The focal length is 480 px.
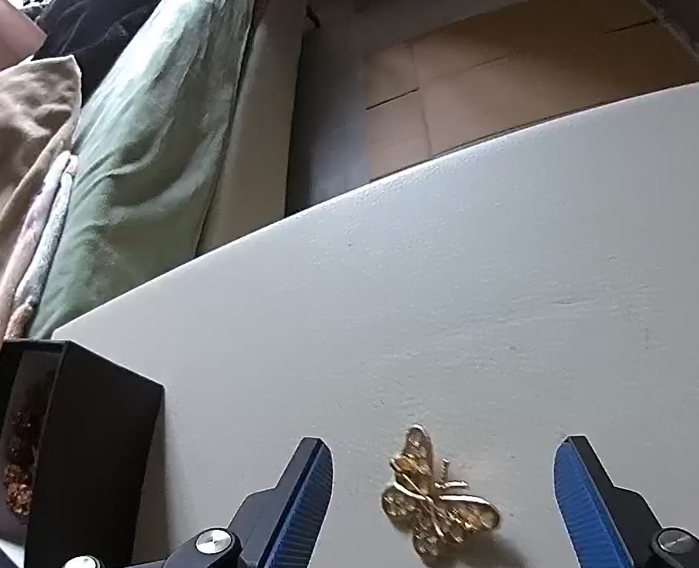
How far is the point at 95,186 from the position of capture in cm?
45.9

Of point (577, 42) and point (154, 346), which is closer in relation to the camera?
point (154, 346)

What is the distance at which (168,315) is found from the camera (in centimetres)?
25.0

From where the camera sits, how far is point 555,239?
6.15 inches

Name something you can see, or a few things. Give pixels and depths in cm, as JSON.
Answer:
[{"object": "green bed", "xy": [161, 103], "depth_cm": 56.7}, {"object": "gold butterfly brooch", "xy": [439, 506], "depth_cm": 12.9}, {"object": "desk", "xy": [590, 275], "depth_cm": 14.3}]

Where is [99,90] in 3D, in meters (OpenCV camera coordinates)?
(-0.419, -0.316, 0.666)

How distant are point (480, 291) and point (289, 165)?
3.114ft

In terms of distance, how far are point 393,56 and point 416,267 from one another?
1.067 m

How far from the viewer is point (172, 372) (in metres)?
0.228

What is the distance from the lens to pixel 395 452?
151 mm

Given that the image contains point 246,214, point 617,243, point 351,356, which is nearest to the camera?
point 617,243

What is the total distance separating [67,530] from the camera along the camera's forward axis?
0.163 m

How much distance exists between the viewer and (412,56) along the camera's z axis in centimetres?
105.1

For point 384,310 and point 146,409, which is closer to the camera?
point 384,310

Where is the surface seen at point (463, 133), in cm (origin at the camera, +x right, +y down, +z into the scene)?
(20.1, -28.1, 84.4)

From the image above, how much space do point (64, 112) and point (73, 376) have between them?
0.533 meters

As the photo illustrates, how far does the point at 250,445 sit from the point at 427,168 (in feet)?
0.450

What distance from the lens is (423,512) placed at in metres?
0.132
